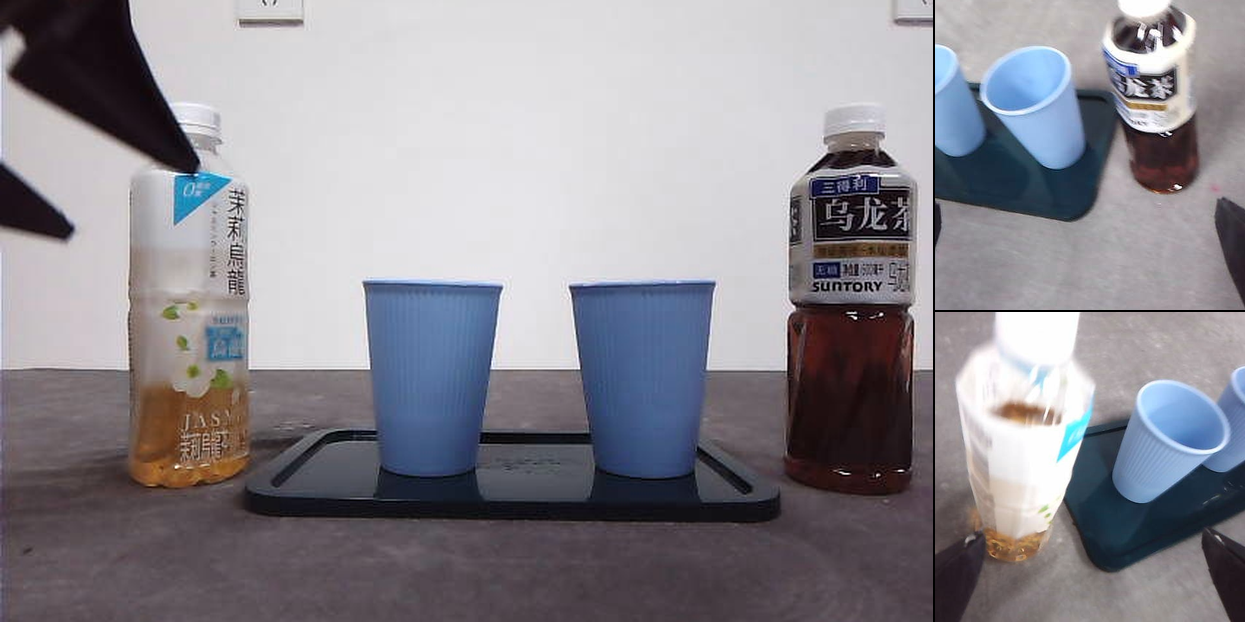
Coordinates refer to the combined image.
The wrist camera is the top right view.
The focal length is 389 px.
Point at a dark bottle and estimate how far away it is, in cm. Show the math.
Pixel: (1153, 76)
Opposite edges: (1110, 78), (1189, 76)
Span in pixels = sqrt((1189 - 1110)^2 + (78 - 76)^2) = 79 px
True span ≈ 5.3 cm
Depth = focal length * true span / span in pixels = 389 * 5.3 / 79 = 26.1 cm
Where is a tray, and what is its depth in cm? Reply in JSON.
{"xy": [997, 171], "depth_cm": 42.2}
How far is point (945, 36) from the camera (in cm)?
61.6
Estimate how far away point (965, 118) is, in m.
0.418
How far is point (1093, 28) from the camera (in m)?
0.543
